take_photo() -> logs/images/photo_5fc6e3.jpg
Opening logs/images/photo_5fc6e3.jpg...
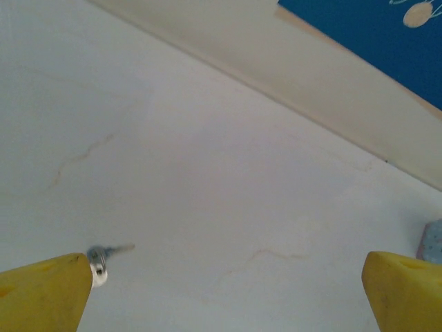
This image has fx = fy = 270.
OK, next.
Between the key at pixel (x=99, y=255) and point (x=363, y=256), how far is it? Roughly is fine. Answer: approximately 34cm
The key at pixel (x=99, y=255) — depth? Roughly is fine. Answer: approximately 23cm
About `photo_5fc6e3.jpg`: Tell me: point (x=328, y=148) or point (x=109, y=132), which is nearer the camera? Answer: point (x=109, y=132)
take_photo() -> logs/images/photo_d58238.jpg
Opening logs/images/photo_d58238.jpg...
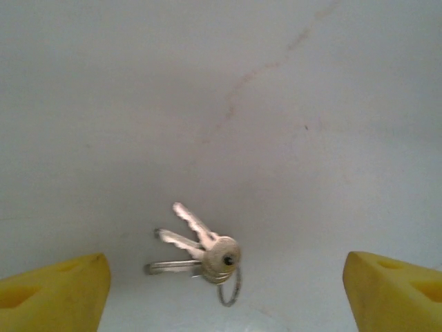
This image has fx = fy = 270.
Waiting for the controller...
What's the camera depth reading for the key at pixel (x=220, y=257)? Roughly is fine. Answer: approximately 13cm
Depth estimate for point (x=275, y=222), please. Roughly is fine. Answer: approximately 14cm
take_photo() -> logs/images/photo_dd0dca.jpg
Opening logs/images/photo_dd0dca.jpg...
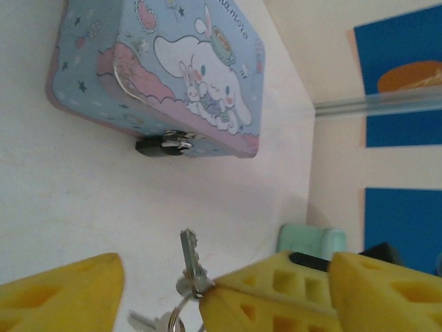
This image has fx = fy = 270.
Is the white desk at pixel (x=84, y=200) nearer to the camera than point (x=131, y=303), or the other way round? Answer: the white desk at pixel (x=84, y=200)
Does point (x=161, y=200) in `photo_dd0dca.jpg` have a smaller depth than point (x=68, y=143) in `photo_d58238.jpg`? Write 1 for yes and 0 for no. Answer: 0
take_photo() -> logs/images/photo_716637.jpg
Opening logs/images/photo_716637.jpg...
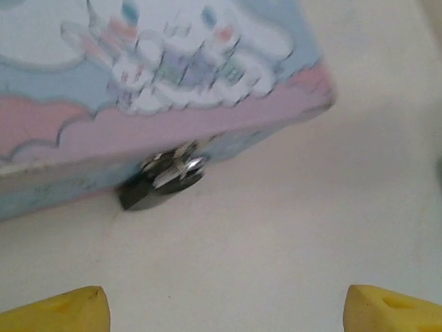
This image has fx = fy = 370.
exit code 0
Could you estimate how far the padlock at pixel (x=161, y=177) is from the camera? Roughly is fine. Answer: approximately 15cm
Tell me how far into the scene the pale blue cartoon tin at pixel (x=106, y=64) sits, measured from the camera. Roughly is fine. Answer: approximately 11cm
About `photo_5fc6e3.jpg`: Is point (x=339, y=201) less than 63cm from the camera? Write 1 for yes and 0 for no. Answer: 1
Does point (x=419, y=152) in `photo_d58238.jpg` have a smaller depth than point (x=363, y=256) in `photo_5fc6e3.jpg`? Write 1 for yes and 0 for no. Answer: 1
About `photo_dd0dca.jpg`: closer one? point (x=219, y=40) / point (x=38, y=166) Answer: point (x=38, y=166)
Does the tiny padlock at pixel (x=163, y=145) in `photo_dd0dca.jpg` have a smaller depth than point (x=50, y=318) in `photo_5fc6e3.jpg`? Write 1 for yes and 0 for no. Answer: 0
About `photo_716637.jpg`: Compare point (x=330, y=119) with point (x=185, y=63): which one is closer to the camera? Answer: point (x=185, y=63)
